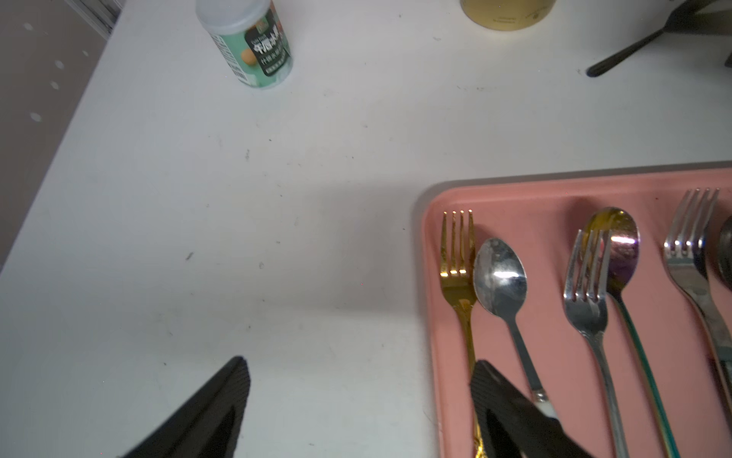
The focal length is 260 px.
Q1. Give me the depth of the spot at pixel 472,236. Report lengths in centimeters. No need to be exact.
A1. About 19 cm.

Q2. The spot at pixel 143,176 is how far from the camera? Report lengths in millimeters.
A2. About 268 mm.

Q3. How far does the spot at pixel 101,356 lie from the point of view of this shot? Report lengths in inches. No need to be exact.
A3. About 8 in.

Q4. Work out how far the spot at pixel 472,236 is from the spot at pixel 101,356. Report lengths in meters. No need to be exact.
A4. About 0.32 m.

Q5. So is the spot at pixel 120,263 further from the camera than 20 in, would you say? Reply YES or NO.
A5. NO.

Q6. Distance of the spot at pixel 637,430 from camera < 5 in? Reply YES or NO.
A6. NO.

